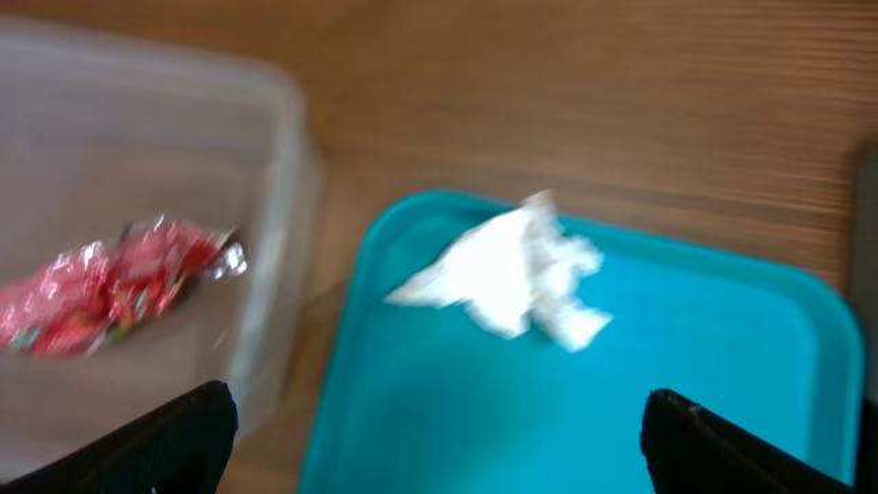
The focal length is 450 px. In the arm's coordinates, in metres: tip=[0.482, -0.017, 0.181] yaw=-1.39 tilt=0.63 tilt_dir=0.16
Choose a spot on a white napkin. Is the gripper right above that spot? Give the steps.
White napkin: pixel (508, 272)
Where the gripper would land: (434, 354)
Error right in the picture ≈ 0.041 m
Error up in the picture ≈ 0.048 m
Picture right, in the arm's axes = (cos(yaw), sin(yaw)) = (cos(-1.39), sin(-1.39)) = (0.180, -0.984)
Picture up, in the arm's axes = (-sin(yaw), cos(yaw)) = (0.984, 0.180)
Move = error right × picture right + error up × picture up = 0.041 × (0.180, -0.984) + 0.048 × (0.984, 0.180) = (0.055, -0.032) m
Goal = tip + move = (0.482, -0.017) + (0.055, -0.032) = (0.537, -0.049) m
Distance to move = √(0.055² + (-0.032)²) = 0.064 m
Lined up (within 0.02 m)? 0.064 ≥ 0.02, so no
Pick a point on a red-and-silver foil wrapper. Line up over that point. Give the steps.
Red-and-silver foil wrapper: pixel (107, 287)
Where the gripper would land: (434, 354)
Error right in the picture ≈ -0.175 m
Error up in the picture ≈ 0.036 m
Picture right, in the arm's axes = (cos(yaw), sin(yaw)) = (cos(-1.39), sin(-1.39)) = (0.180, -0.984)
Picture up, in the arm's axes = (-sin(yaw), cos(yaw)) = (0.984, 0.180)
Move = error right × picture right + error up × picture up = -0.175 × (0.180, -0.984) + 0.036 × (0.984, 0.180) = (0.004, 0.179) m
Goal = tip + move = (0.482, -0.017) + (0.004, 0.179) = (0.486, 0.162) m
Distance to move = √(0.004² + 0.179²) = 0.179 m
Lined up before moving (within 0.02 m)? 0.179 ≥ 0.02, so no
